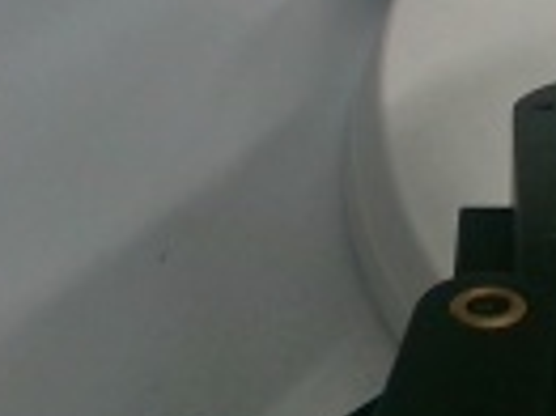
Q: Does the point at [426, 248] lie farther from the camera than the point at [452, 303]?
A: Yes.
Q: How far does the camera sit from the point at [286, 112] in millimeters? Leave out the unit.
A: 154
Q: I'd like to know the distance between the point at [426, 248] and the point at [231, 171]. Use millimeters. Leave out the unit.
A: 42
